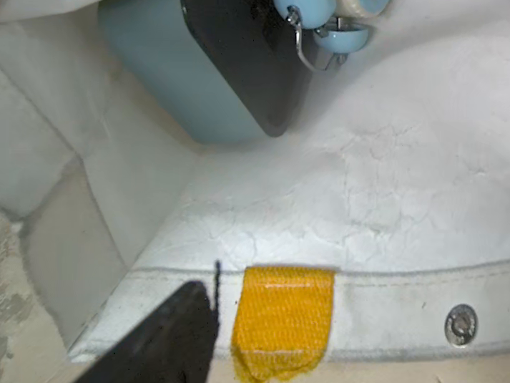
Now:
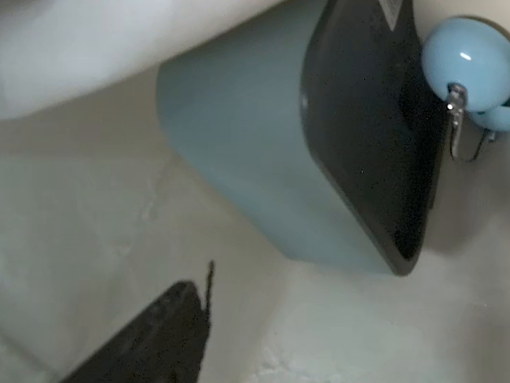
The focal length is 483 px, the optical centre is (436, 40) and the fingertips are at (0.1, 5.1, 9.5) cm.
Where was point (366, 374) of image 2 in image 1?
[248, 192]
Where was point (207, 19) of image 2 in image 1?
out of view
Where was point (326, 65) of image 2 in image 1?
out of view
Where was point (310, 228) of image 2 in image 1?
[209, 108]
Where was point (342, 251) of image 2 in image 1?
[232, 126]
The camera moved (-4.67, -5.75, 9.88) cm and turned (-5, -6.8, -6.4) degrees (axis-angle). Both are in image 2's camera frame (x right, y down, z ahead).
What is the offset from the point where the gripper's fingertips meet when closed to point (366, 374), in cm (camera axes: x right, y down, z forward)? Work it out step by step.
In image 1: (248, 192)
Lens distortion: small
With the camera's turn undone = (248, 192) rotated by (5, 6.8, 6.4) degrees = (302, 125)
Disparity in y = 125 - 374 = -249 px
Pixels from centre = 125 - 40 = 85 px
Depth = (focal length · move down - pixels from centre · move ahead) / disparity = (483 · (-5.75) - 85 · 9.88) / (-249) = (-2777.25 - 839.8) / (-249) = -3617.05 / (-249) = 14.5 cm
Right of the camera ≈ -2.1 cm
Down from the camera ≈ 9.3 cm
Offset = (right, down, depth) - fingertips = (-2.1, 9.3, 14.5) - (0.1, 5.1, 9.5) = (-2.2, 4.2, 5.0) cm
Between the fingers? no
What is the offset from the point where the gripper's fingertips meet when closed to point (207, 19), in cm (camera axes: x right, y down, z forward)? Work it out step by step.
In image 1: out of view, so can't triangulate
Estimated depth ≈ 8.6 cm
Right of the camera = (x - centre x) · depth / focal length = (207 - 436) · 8.6 / 483 = -4.1 cm
Down from the camera = (y - centre y) · depth / focal length = (19 - 40) · 8.6 / 483 = -0.4 cm
Offset = (right, down, depth) - fingertips = (-4.1, -0.4, 8.6) - (0.1, 5.1, 9.5) = (-4.2, -5.5, -0.9) cm
Between the fingers? no
